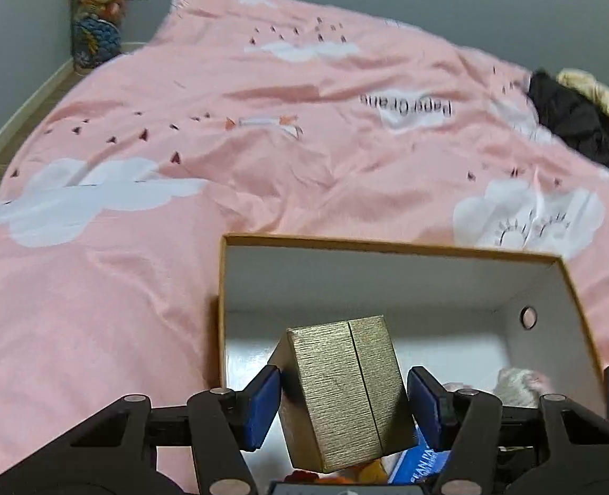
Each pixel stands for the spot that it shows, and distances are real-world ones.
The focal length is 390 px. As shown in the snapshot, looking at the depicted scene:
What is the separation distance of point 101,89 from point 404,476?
568 mm

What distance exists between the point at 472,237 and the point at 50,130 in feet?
1.71

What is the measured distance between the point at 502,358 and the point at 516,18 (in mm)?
1899

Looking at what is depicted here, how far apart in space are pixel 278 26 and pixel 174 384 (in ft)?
2.67

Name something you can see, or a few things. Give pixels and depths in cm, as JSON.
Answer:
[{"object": "gold gift box", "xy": [350, 393], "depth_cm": 12.6}, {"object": "open storage box", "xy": [393, 250], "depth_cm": 28.2}, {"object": "pink bedspread", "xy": [187, 181], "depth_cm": 35.4}]

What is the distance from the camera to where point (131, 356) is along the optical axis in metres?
0.20

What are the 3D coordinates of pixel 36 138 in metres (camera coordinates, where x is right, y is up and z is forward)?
(-0.325, 0.137, 0.382)

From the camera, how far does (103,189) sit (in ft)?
1.01

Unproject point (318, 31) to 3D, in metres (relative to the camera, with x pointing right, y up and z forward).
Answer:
(0.019, 0.467, 0.761)

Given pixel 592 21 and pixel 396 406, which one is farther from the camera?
pixel 592 21

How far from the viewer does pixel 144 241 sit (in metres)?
0.27

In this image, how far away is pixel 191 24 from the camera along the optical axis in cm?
72.8

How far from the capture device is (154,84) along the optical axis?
51.7 centimetres

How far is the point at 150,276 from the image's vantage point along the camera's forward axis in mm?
259

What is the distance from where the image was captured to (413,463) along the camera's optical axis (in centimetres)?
22.3

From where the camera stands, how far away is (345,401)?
0.12 m
